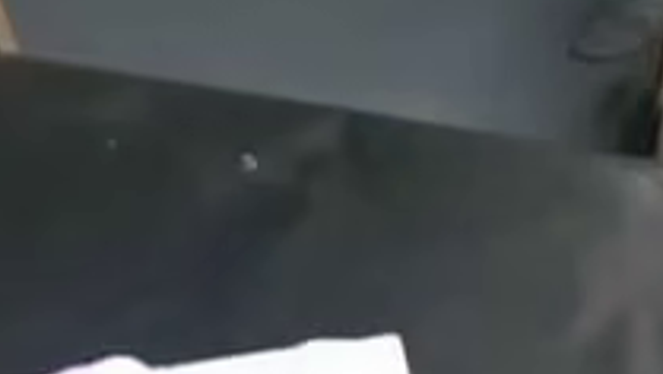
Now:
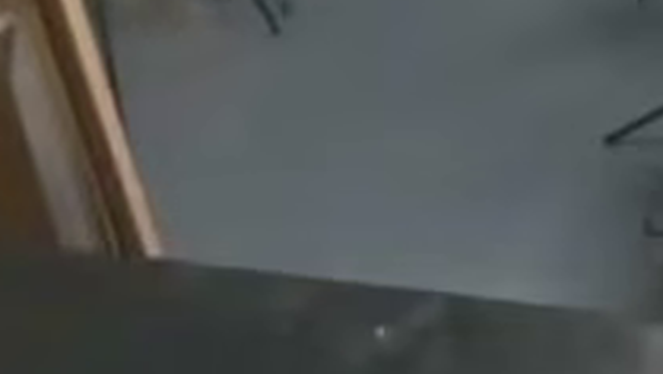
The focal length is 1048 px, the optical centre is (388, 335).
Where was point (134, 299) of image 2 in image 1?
out of view
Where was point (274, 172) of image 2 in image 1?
out of view
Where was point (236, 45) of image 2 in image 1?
out of view
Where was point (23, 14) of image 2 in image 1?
out of view
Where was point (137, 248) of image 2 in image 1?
out of view
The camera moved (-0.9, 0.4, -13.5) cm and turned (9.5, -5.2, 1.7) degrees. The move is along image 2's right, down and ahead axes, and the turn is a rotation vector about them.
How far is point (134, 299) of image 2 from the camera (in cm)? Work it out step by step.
Same point in image 1: out of view, so can't triangulate
Estimated depth ~ 53.2 cm
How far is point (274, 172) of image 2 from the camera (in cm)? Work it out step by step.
Same point in image 1: out of view, so can't triangulate
Estimated depth ~ 245.3 cm
